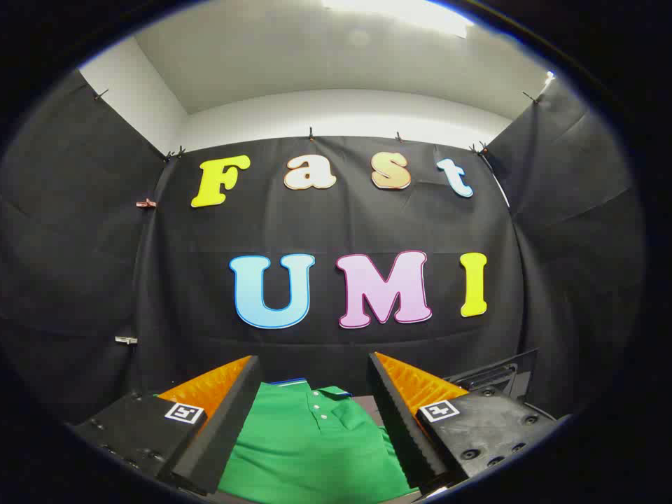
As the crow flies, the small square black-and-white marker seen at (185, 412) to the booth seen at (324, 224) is 86.8cm.
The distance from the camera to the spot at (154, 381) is 56.3cm.
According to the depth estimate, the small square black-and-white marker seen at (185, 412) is 5.2cm from the camera.
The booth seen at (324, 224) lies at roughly 89.7cm from the camera.
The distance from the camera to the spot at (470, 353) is 77.7cm.
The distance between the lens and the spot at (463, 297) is 85.5cm.
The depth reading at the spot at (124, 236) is 63.9cm.
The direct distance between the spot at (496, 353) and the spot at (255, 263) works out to 118.7cm.
